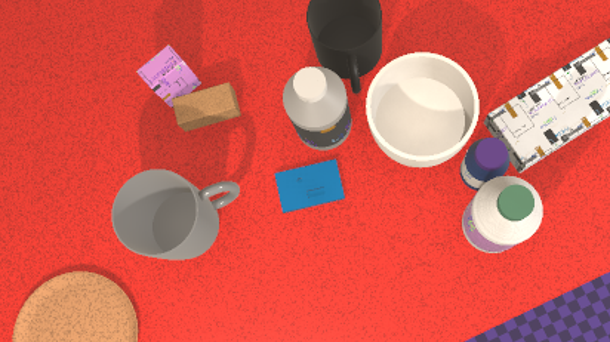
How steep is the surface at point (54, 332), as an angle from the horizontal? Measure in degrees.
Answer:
0 deg
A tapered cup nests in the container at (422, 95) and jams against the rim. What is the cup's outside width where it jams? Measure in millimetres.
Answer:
105 millimetres
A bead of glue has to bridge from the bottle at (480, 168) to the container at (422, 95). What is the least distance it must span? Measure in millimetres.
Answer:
6 millimetres
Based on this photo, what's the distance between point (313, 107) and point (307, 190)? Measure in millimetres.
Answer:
125 millimetres
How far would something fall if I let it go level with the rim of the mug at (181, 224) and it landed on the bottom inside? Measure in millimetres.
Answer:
98 millimetres
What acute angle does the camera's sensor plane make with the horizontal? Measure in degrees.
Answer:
13 deg
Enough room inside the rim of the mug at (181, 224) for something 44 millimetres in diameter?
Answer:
yes
